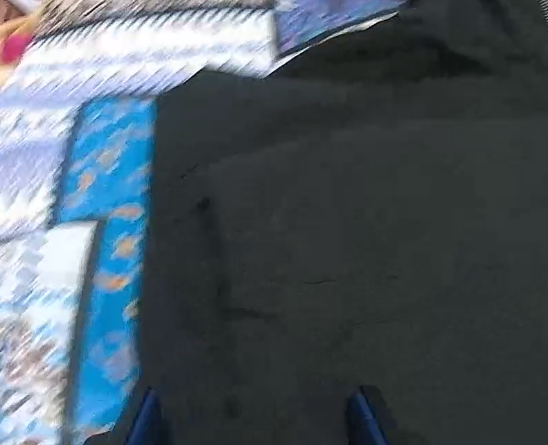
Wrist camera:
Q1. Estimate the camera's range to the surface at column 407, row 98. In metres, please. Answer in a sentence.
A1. Seen from the camera, the surface at column 407, row 98 lies at a depth of 0.217 meters.

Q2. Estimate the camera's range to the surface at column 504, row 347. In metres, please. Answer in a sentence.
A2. Seen from the camera, the surface at column 504, row 347 lies at a depth of 0.121 meters.

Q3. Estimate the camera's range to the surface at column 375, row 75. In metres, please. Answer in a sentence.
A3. Seen from the camera, the surface at column 375, row 75 lies at a depth of 0.233 meters.

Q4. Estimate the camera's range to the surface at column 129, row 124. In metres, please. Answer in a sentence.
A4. Seen from the camera, the surface at column 129, row 124 lies at a depth of 0.253 meters.

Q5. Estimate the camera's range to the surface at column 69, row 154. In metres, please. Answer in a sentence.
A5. Seen from the camera, the surface at column 69, row 154 lies at a depth of 0.234 meters.

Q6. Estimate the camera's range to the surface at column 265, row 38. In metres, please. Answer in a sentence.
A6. Seen from the camera, the surface at column 265, row 38 lies at a depth of 0.326 meters.

